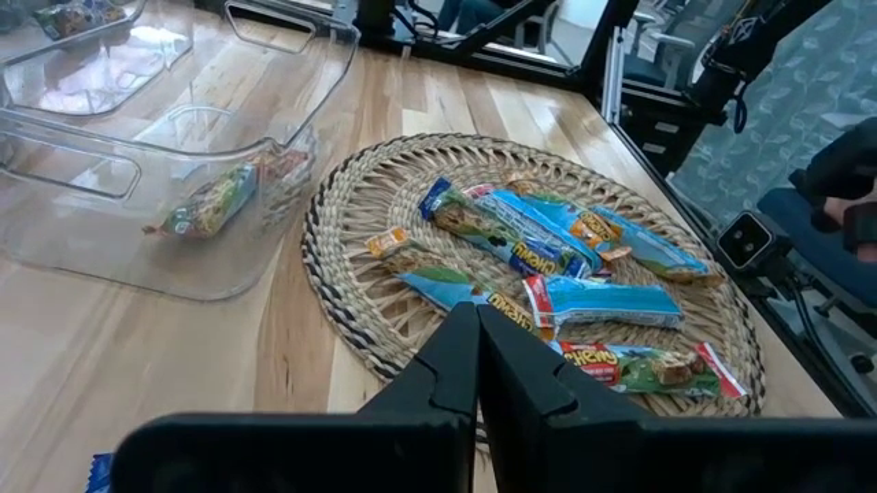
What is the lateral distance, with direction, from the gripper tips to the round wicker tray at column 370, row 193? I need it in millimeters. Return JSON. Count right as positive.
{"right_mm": -67}
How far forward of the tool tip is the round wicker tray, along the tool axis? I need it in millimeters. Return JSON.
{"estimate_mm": 244}
